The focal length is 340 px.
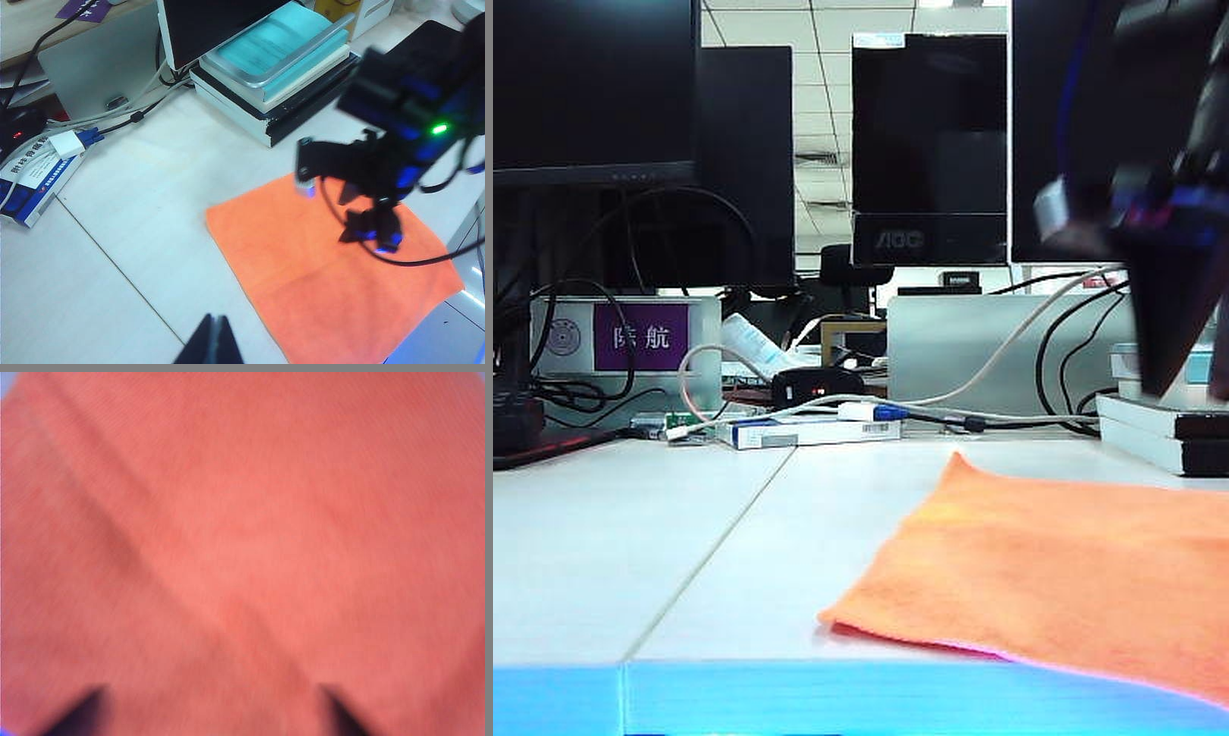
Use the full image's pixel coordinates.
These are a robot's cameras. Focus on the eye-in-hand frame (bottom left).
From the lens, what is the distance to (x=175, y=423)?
0.534ft

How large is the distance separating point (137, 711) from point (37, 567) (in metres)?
0.10

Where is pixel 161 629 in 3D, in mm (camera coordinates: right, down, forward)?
(-45, 41, 183)

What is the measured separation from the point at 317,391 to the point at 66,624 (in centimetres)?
17.3

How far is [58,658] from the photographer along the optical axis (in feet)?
0.62

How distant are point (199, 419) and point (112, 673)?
14.1 centimetres

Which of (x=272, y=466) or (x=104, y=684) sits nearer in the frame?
(x=272, y=466)

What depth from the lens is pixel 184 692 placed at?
0.19 metres

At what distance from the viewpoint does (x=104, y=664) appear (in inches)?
7.45

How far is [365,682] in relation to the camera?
0.18 m

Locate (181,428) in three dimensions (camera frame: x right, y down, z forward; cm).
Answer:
(-3.0, -5.9, 16.3)

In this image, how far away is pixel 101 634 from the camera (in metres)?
0.19

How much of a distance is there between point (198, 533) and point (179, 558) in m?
0.02

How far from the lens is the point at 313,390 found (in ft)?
0.51

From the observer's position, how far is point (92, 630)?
7.31 inches
